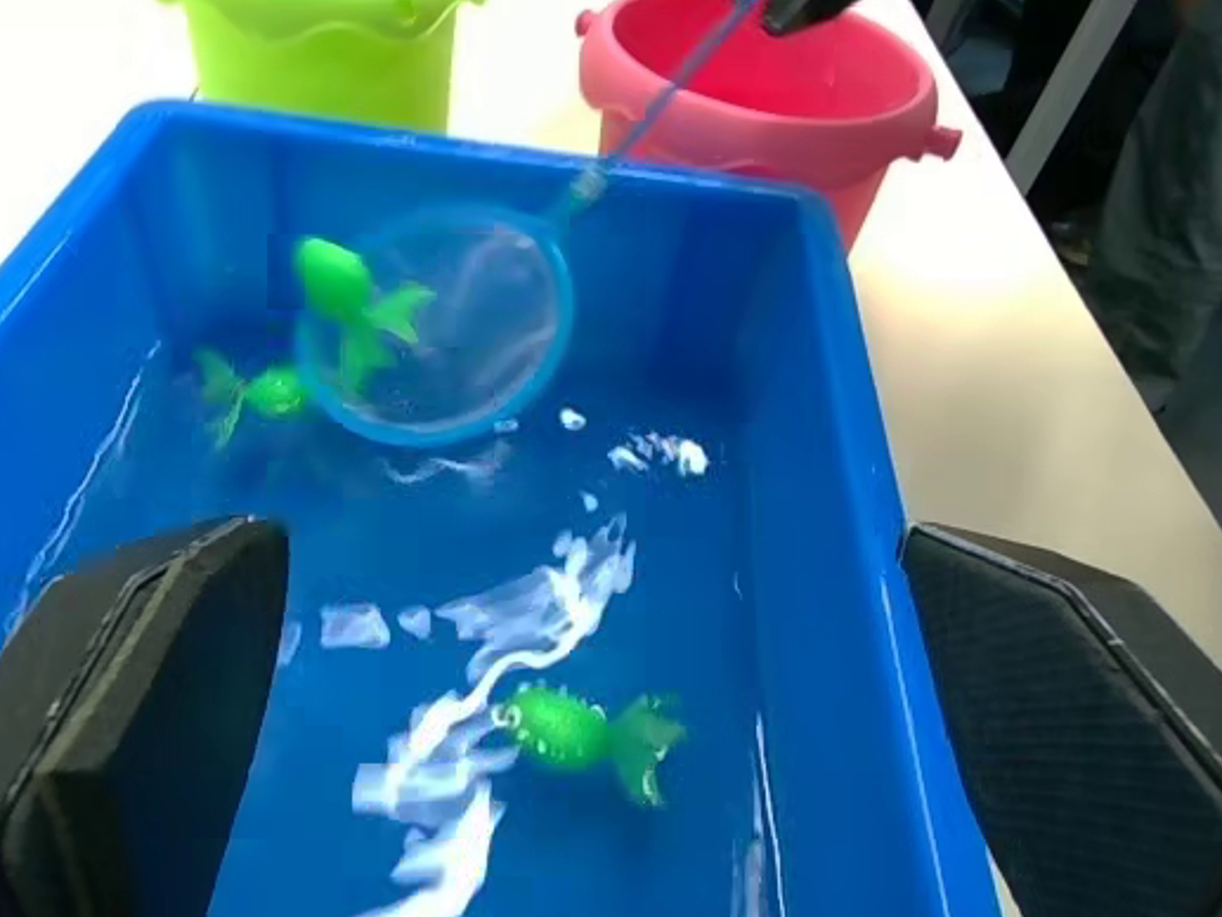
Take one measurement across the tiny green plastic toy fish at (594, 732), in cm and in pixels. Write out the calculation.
Real size ≈ 3.3 cm
Edge pixels: (506, 704), (664, 755)
Size in pixels = √((664 - 506)² + (755 - 704)²) = 166 px
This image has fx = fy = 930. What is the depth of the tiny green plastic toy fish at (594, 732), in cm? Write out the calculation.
Distance = focal length × real size / size in pixels = 930 × 3.3 / 166 = 18.5 cm
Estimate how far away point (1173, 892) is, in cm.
6.0
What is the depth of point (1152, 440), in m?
0.318
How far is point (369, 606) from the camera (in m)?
0.207
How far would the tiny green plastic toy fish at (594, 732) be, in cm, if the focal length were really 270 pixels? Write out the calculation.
Distance = focal length × real size / size in pixels = 270 × 3.3 / 166 = 5.4 cm
